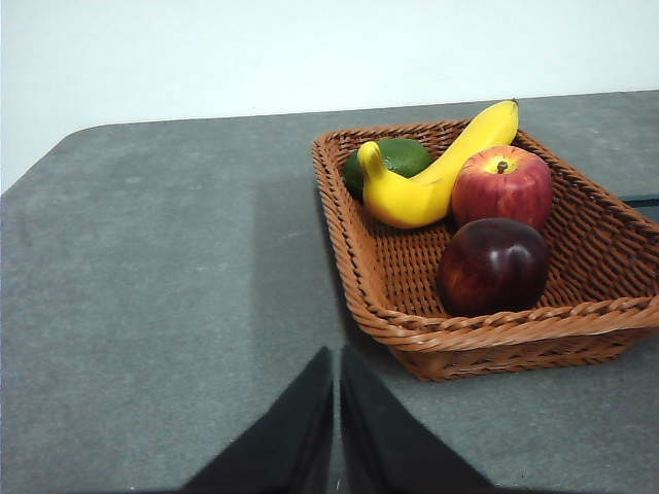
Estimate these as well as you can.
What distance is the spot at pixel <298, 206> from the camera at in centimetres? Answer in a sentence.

The camera is separated from the spot at pixel <298, 206> by 45cm.

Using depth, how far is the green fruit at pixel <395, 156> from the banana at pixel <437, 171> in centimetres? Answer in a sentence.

The real-world distance between the green fruit at pixel <395, 156> and the banana at pixel <437, 171> is approximately 4cm.

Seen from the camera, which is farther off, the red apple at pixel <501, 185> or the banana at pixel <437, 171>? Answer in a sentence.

Seen from the camera, of the red apple at pixel <501, 185> and the banana at pixel <437, 171> the further one is the banana.

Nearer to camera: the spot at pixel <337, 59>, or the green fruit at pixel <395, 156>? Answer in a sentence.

Of the green fruit at pixel <395, 156> and the spot at pixel <337, 59>, the one nearer the lens is the green fruit at pixel <395, 156>.

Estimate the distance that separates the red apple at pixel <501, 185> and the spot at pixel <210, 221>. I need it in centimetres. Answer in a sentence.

The estimated distance from the spot at pixel <210, 221> to the red apple at pixel <501, 185> is 25cm.

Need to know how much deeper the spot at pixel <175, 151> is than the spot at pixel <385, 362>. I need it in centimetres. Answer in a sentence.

The distance from the camera to the spot at pixel <175, 151> exceeds that to the spot at pixel <385, 362> by 30cm.

